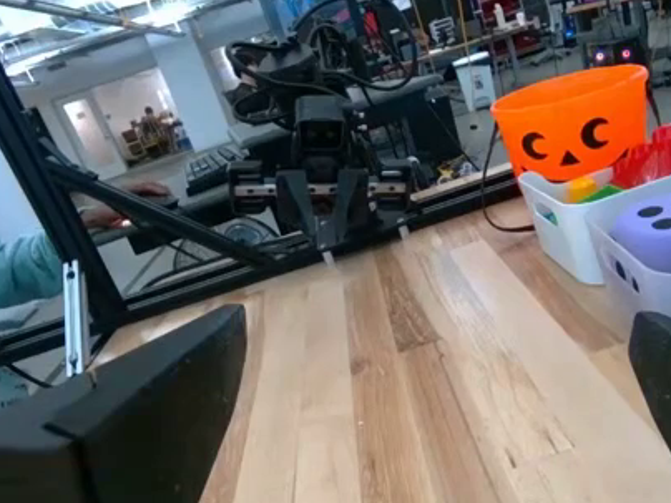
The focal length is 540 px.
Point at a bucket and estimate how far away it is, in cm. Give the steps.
Location: (568, 118)
Endpoints: (504, 145), (645, 105)
Span in pixels = √((645 - 504)² + (145 - 105)²) = 147 px
True span ≈ 15.5 cm
Distance from the camera = focal length · true span / span in pixels = 540 · 15.5 / 147 = 56.9 cm
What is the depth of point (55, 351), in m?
0.73
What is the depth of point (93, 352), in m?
0.68
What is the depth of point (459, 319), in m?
0.49
